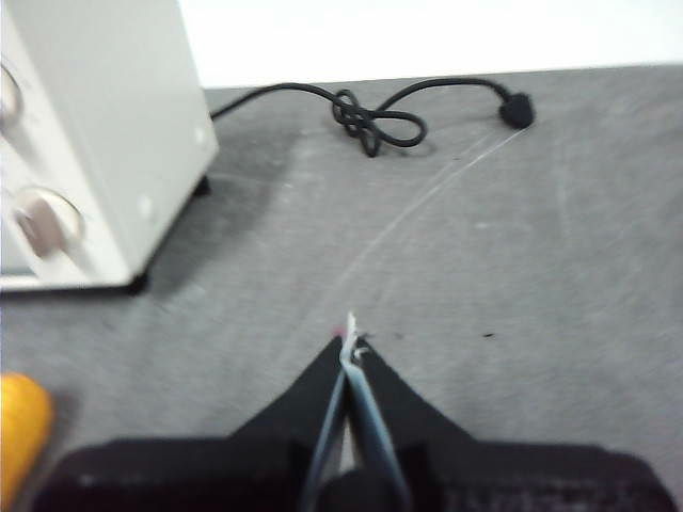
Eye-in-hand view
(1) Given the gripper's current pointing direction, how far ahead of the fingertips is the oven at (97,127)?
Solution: Approx. 17 centimeters.
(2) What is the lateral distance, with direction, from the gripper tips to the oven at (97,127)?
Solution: Something like 14 centimeters left.
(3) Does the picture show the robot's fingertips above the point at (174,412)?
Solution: Yes.
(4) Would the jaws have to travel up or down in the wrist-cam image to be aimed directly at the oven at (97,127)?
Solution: Up in the wrist-cam view.
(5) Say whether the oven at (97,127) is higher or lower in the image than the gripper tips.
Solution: In the image, the oven at (97,127) appears higher than the gripper tips.
